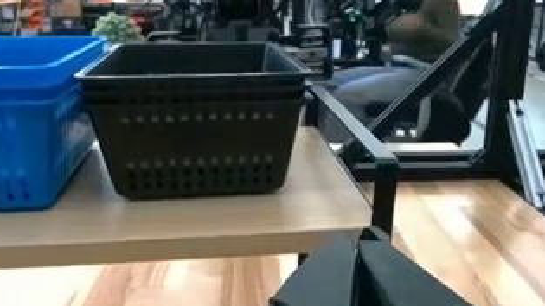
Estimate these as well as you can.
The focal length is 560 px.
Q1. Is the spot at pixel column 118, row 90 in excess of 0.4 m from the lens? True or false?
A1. false

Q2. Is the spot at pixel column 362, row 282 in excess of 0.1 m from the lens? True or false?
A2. false

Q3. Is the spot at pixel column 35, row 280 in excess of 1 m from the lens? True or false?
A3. false

